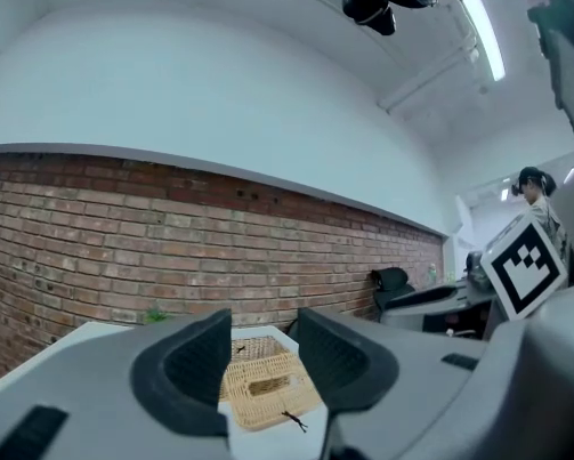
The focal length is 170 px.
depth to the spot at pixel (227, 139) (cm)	65
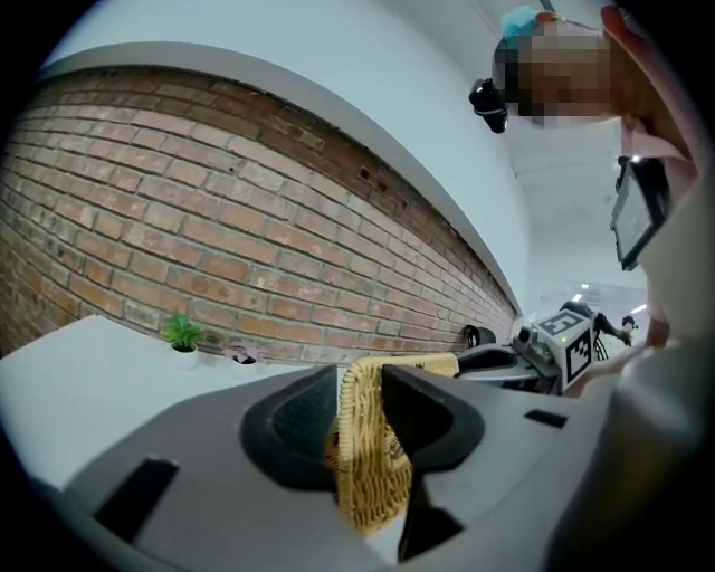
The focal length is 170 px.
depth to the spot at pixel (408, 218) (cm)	61
